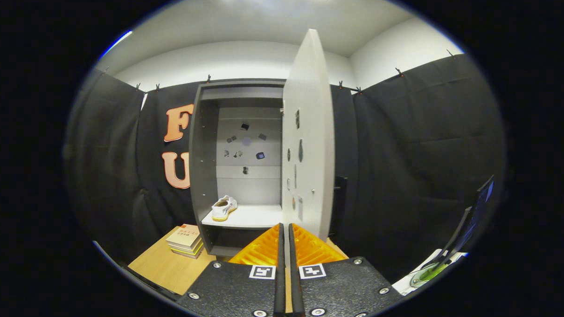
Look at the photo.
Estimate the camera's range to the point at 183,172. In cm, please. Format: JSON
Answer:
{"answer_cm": 92.3}
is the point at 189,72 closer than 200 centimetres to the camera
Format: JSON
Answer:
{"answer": true}
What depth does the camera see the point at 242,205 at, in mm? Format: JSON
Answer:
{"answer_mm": 789}
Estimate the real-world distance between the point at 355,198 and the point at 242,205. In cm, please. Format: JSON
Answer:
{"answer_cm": 98.8}
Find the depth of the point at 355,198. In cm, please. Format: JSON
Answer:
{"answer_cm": 121.9}
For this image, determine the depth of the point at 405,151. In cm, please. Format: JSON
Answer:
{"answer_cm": 76.7}
